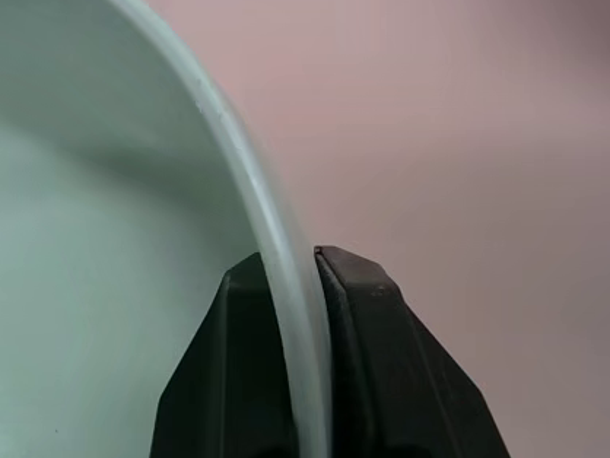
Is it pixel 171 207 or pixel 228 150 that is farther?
pixel 171 207

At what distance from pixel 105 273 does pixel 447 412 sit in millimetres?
84

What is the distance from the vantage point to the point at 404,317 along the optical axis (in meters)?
0.070

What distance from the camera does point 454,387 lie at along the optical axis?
6.5cm

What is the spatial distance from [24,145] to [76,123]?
0.018 meters

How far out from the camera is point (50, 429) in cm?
13.1

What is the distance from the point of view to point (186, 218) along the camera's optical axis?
0.114m

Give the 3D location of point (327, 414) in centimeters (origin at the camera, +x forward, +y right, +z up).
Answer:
(6.6, 0.2, -2.1)

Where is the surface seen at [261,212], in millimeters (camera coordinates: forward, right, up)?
(75, -6, 2)

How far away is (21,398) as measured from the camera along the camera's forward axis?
13.2 cm

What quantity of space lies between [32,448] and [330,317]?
0.326ft

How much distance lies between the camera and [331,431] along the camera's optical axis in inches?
2.61

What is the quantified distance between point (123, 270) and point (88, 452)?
45 mm

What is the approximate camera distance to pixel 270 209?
0.075 metres

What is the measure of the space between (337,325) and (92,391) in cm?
8.1

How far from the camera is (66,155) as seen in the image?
12.3cm

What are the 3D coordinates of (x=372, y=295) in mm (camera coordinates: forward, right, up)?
(72, 8, -8)

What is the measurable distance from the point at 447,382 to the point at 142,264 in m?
0.074

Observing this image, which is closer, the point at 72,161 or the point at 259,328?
the point at 259,328

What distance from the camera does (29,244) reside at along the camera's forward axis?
128mm
